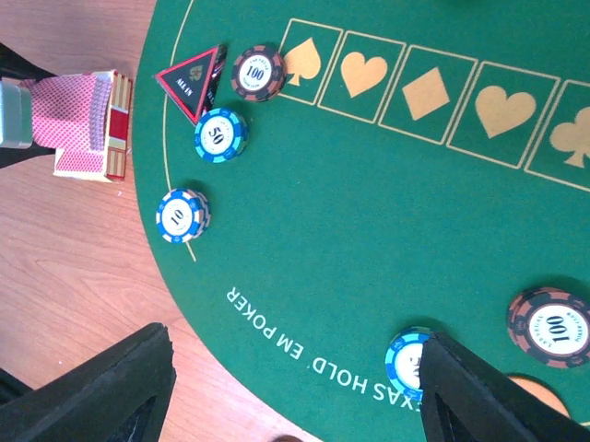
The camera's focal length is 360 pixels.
Carrying the blue-white chip at column 406, row 362 to the black-red triangular marker at column 189, row 77 means a horizontal move to the left in the frame.
Vertical direction in the photo, the blue-white chip at column 406, row 362 to the black-red triangular marker at column 189, row 77: up.
